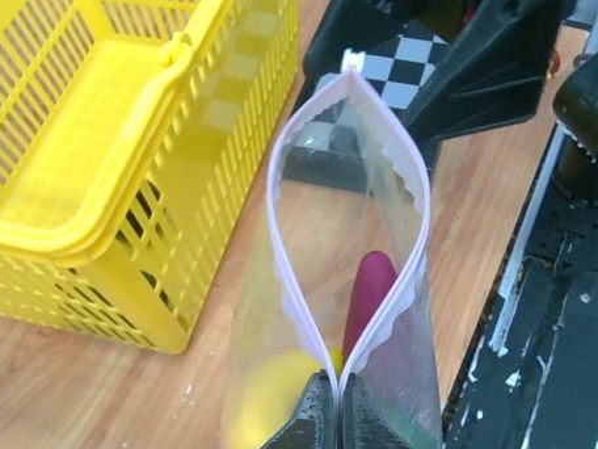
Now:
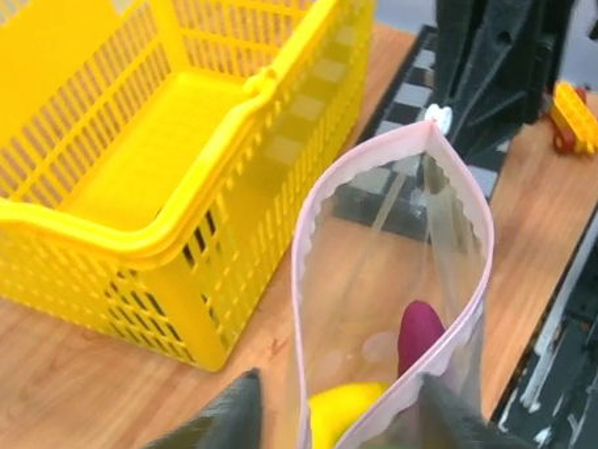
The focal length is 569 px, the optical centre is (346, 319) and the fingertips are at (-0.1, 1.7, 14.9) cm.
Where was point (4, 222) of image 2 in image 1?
out of view
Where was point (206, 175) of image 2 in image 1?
[128, 157]
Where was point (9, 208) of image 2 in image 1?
out of view
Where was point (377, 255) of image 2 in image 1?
[330, 214]
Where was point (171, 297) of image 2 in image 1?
[114, 287]
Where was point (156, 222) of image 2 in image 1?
[80, 214]
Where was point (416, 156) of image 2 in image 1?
[350, 109]
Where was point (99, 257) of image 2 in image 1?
[27, 258]
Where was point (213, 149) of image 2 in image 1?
[131, 128]
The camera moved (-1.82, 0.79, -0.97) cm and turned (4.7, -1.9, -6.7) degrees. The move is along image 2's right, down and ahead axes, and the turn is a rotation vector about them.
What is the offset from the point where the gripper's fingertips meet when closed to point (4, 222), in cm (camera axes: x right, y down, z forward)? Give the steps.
In image 1: out of view, so can't triangulate
Depth by eye: about 31.2 cm
Right of the camera: about -19.0 cm
Down from the camera: about -5.4 cm
Offset = (right, down, depth) - fingertips = (-19.0, -5.4, 31.2) - (-0.1, 1.7, 14.9) = (-18.9, -7.1, 16.3) cm
If I closed now, would that point be between the fingertips? no
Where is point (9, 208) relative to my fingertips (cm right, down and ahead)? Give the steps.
In image 1: out of view, so can't triangulate
Depth by eye: about 31.1 cm
Right of the camera: about -18.6 cm
Down from the camera: about -6.2 cm
Offset = (right, down, depth) - fingertips = (-18.6, -6.2, 31.1) - (-0.1, 1.7, 14.9) = (-18.5, -7.9, 16.2) cm
If I closed now, would that point be between the fingertips? no
